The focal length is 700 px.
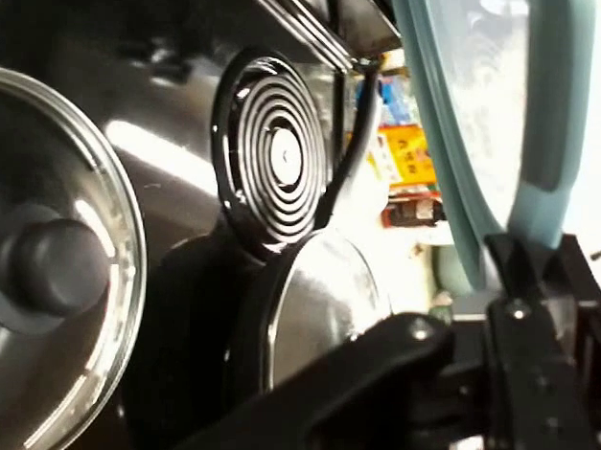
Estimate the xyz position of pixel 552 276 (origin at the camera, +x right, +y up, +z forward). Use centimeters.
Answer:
(5.6, -1.1, 15.0)

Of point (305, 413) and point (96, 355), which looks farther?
point (96, 355)

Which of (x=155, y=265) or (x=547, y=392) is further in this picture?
(x=155, y=265)

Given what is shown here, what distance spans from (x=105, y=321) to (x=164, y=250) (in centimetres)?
20.0

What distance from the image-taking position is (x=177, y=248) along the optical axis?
1.983 feet

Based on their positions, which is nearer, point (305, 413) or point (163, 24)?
point (305, 413)

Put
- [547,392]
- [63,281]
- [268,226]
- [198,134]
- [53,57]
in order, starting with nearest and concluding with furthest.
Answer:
[547,392], [63,281], [53,57], [198,134], [268,226]

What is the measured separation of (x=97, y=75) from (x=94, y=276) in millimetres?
264

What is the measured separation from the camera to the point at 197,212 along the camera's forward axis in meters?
0.63

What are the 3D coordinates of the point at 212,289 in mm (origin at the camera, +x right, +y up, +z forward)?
(-75, -57, 638)

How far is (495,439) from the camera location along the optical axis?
0.09 m

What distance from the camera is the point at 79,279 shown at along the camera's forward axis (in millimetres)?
311

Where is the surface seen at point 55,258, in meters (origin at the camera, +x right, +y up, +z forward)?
(-0.098, -0.014, 0.304)

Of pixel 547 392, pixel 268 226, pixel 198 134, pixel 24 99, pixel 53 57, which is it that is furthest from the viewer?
pixel 268 226

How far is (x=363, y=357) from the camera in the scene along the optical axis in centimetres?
11.3

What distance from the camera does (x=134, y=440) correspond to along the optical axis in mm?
545

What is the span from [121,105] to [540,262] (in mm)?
459

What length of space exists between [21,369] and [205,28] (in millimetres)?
377

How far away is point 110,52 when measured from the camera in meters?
0.55

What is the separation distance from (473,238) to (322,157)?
643 mm

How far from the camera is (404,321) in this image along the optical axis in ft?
0.40

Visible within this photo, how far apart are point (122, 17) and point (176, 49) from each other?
0.06 m

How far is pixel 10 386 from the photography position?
364 mm
